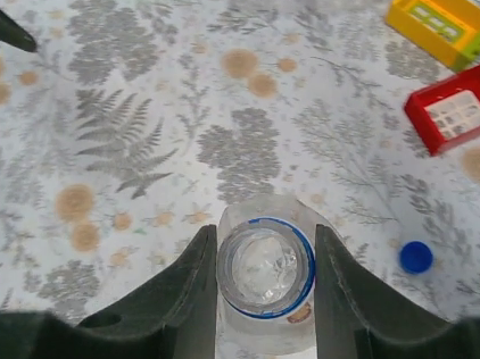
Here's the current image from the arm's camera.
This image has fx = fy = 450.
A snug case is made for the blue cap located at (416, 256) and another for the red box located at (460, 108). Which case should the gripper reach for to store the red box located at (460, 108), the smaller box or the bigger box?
The bigger box.

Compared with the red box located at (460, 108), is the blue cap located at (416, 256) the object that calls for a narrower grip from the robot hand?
Yes.

